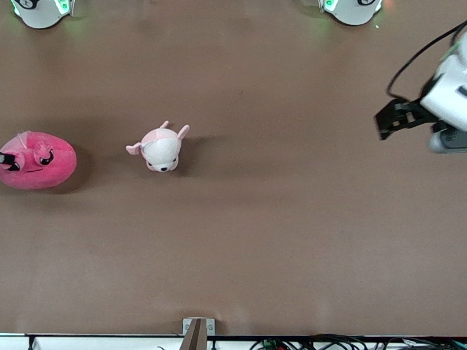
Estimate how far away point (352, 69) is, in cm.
121.3
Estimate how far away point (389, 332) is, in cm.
94.5
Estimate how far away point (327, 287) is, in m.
0.988
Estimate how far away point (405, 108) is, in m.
0.559
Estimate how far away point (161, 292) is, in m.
0.994
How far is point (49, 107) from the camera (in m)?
1.189
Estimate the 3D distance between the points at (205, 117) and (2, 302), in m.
0.747
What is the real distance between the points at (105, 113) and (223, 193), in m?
0.441
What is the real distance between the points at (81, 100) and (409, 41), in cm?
108.2
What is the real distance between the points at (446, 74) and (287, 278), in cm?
69.8
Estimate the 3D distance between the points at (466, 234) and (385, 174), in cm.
25.1
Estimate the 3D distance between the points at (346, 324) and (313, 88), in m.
0.674
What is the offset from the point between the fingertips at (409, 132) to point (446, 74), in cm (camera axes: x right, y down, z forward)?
-6.3, -6.4, -19.2
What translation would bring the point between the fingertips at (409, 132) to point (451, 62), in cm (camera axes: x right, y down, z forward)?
-5.7, -8.0, -19.1
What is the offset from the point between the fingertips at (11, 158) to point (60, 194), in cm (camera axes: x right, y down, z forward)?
2.8, 11.4, 23.5
